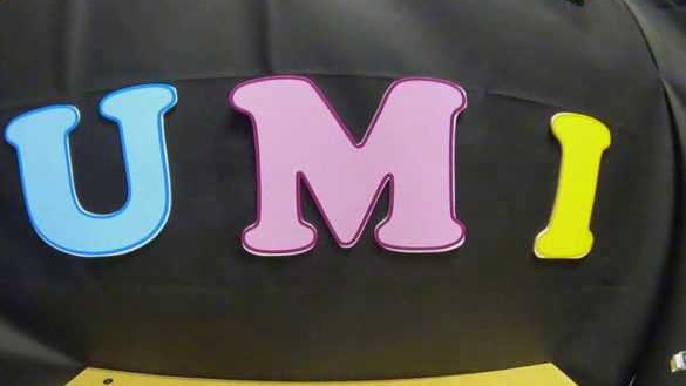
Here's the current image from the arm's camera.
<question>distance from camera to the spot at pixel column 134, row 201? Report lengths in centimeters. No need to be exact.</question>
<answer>54 centimeters.</answer>
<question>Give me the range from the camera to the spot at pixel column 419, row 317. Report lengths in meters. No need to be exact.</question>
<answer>0.64 meters.</answer>
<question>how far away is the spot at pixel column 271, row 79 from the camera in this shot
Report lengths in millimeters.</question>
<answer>548 millimeters.</answer>
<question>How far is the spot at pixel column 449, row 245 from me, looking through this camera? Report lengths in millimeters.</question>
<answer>612 millimeters.</answer>
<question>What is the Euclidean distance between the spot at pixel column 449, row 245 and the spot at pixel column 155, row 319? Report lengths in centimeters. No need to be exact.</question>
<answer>55 centimeters.</answer>
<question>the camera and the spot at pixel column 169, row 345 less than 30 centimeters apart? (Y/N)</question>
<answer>N.</answer>
